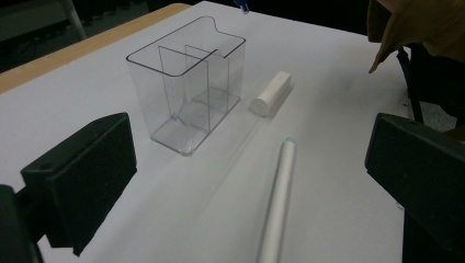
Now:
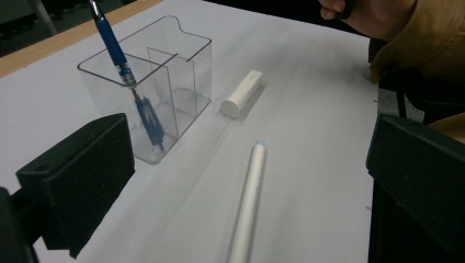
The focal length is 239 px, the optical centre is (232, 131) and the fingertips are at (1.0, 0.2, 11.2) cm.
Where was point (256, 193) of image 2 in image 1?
[287, 187]
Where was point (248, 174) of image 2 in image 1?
[279, 169]
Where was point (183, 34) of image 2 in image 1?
[219, 34]
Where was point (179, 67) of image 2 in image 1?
[216, 63]
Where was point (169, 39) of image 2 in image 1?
[204, 39]
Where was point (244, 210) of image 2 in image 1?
[275, 202]
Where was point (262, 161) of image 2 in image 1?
[292, 157]
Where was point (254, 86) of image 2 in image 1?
[283, 86]
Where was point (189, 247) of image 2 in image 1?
[221, 235]
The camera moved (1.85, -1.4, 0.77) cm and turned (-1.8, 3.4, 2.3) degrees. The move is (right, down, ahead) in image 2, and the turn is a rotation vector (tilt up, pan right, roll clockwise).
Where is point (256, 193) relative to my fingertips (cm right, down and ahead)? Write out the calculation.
Same point in image 1: (287, 187)
Lens distortion: small
Corrected for the turn = (287, 187) rotated by (1.8, -3.4, -2.3) degrees = (274, 177)
Parallax in x = 274 - 256 = 18 px
Pixels from centre = 274 - 232 = 42 px
Depth = (focal length · move right - pixels from centre · move ahead) / parallax = (239 · 1.85 - 42 · 0.77) / 18 = (442.15 - 32.34) / 18 = 409.81 / 18 = 22.8 cm
Right of the camera = (x - centre x) · depth / focal length = (256 - 232) · 22.8 / 239 = 2.3 cm
Down from the camera = (y - centre y) · depth / focal length = (193 - 131) · 22.8 / 239 = 5.9 cm
From the fingertips = (right, down, depth) - fingertips = (2.3, 5.9, 22.8) - (1.0, 0.2, 11.2) = (1.3, 5.7, 11.6) cm
If I closed now, would that point be between the fingertips? no
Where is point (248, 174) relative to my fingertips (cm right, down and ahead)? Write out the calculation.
Same point in image 1: (279, 169)
Lens distortion: small
Corrected for the turn = (279, 169) rotated by (1.8, -3.4, -2.3) degrees = (266, 159)
Parallax in x = 266 - 248 = 18 px
Pixels from centre = 266 - 232 = 34 px
Depth = (focal length · move right - pixels from centre · move ahead) / parallax = (239 · 1.85 - 34 · 0.77) / 18 = (442.15 - 26.18) / 18 = 415.97 / 18 = 23.1 cm
Right of the camera = (x - centre x) · depth / focal length = (248 - 232) · 23.1 / 239 = 1.5 cm
Down from the camera = (y - centre y) · depth / focal length = (174 - 131) · 23.1 / 239 = 4.2 cm
From the fingertips = (right, down, depth) - fingertips = (1.5, 4.2, 23.1) - (1.0, 0.2, 11.2) = (0.5, 4.0, 11.9) cm
If I closed now, would that point be between the fingertips? no
